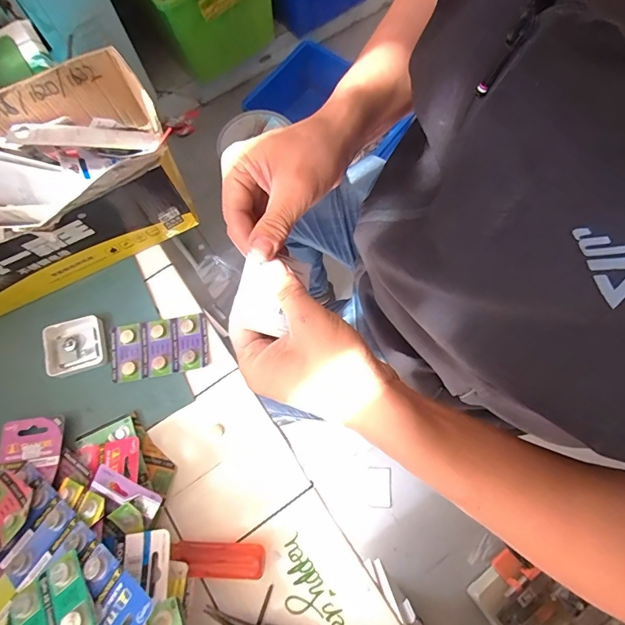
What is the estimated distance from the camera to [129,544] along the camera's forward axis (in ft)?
0.89

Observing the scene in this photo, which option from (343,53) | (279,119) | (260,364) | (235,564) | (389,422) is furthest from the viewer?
(343,53)

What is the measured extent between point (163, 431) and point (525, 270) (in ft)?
0.94

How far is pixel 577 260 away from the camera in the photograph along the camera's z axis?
16.1 centimetres

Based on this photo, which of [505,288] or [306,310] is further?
[306,310]

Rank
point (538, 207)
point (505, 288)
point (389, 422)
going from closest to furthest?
1. point (538, 207)
2. point (505, 288)
3. point (389, 422)

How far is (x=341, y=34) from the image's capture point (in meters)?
1.37

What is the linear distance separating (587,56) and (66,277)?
15.17 inches

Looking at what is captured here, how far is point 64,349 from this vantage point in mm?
342

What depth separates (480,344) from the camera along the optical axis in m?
0.22

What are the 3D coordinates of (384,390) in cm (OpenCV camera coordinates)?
(4.1, 4.5, 22.7)

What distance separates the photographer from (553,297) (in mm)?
175

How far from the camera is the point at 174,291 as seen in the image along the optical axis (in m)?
0.38

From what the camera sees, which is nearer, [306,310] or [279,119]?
[306,310]

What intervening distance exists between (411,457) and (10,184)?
38.3 centimetres

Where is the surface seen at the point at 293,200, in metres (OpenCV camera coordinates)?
(-0.012, -0.074, 0.260)

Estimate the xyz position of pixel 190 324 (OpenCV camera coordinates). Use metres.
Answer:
(-0.107, 0.011, 0.348)

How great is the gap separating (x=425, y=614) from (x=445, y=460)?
2.880 ft

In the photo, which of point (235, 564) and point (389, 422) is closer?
point (389, 422)

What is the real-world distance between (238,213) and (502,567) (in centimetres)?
97.8

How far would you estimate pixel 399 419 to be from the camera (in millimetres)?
220

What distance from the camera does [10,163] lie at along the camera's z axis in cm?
31.8

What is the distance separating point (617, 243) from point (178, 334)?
30.8 centimetres
